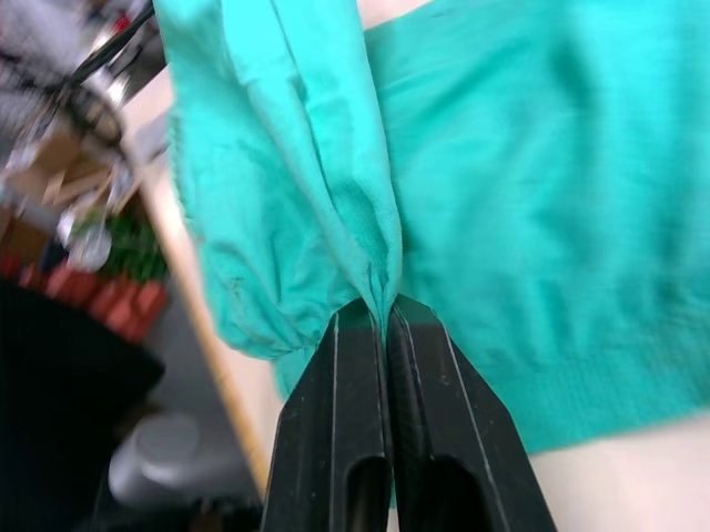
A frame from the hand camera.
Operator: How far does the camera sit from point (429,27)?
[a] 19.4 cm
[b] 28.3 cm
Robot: [a]
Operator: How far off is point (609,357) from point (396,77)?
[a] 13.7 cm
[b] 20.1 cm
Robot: [a]
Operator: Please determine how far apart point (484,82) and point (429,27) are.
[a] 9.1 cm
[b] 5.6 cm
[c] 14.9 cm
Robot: [b]
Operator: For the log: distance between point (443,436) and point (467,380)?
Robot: 1.1 cm.
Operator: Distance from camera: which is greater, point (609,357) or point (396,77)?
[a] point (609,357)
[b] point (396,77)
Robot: [b]
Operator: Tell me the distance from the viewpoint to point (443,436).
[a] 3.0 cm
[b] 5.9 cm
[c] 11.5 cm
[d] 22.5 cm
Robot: [b]
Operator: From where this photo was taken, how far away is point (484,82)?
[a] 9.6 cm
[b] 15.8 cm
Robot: [b]
